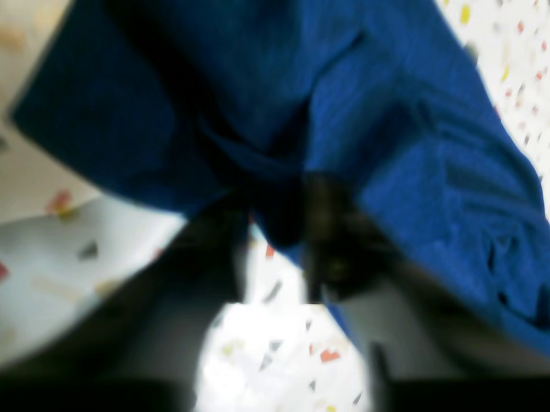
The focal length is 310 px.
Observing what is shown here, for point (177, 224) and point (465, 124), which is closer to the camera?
point (177, 224)

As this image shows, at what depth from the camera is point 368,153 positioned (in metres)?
0.160

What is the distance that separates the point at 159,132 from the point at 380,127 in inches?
4.28

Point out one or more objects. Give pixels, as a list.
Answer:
- shirt [278, 217]

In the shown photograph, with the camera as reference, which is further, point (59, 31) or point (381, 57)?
point (381, 57)

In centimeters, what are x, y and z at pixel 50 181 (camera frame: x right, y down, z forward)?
(-7.9, -0.9, 11.2)

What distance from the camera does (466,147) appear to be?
19.7 centimetres

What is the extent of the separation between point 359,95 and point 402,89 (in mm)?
29

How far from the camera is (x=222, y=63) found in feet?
0.383

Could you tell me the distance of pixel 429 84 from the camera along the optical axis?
0.568ft

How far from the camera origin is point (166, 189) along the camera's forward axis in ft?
0.396

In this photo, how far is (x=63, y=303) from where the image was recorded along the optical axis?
11.8cm

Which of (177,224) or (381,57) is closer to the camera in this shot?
(177,224)

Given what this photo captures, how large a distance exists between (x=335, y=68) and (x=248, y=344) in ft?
0.461

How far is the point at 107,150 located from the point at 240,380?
125 millimetres

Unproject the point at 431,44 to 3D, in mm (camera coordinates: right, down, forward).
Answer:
(86, -89, 168)

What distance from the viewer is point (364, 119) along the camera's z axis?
15.8 cm

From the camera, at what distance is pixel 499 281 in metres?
0.234
